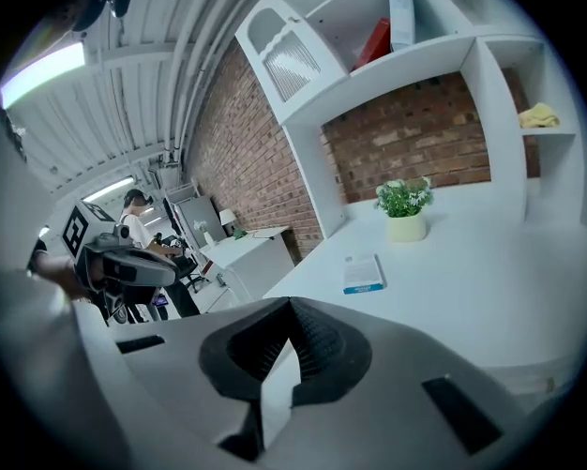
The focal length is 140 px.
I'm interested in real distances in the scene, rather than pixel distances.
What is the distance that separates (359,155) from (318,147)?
214mm

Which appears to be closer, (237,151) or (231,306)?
(237,151)

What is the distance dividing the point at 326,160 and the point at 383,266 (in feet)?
1.852

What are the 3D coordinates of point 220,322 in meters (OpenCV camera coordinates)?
(-0.038, 0.046, 0.063)

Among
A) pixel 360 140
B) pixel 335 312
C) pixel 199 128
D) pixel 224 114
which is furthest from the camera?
pixel 199 128

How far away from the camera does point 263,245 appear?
3.375 ft

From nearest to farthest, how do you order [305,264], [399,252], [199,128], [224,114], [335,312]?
[335,312], [399,252], [305,264], [224,114], [199,128]

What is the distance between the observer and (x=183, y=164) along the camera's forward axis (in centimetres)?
256.7

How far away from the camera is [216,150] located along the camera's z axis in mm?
1456

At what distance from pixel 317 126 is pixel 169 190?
2951 mm

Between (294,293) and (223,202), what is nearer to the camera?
(294,293)

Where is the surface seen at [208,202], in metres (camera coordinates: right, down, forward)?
(-1.421, -0.544, 2.120)

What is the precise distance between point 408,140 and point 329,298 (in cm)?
70.6

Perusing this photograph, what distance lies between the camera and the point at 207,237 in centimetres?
154.1

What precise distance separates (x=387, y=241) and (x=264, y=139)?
3.449ft

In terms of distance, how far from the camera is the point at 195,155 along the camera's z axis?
1.954m

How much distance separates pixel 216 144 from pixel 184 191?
63.73 inches

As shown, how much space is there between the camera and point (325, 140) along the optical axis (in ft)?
2.237

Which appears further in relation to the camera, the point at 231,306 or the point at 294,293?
the point at 231,306

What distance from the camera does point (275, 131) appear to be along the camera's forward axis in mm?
851

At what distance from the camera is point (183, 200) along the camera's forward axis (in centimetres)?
239.4

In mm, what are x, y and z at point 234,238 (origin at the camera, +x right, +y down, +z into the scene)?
(-649, 44, 1497)

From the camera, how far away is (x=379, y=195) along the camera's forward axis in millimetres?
432
